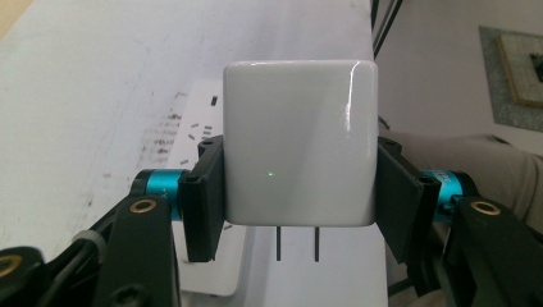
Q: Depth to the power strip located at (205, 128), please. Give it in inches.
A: 11.2
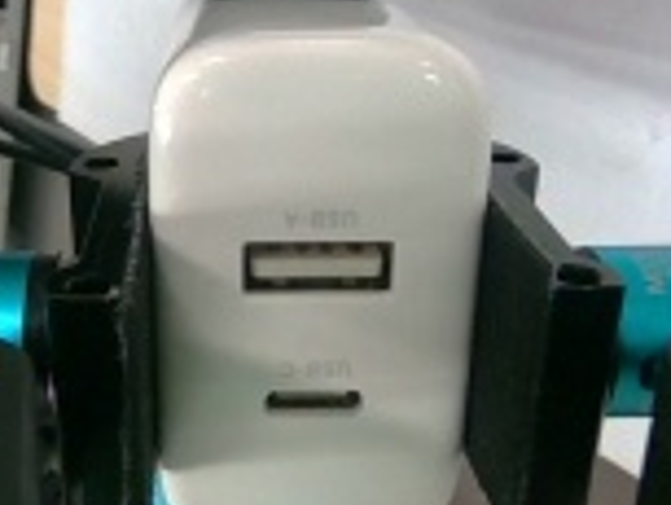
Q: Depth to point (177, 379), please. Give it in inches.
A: 3.8
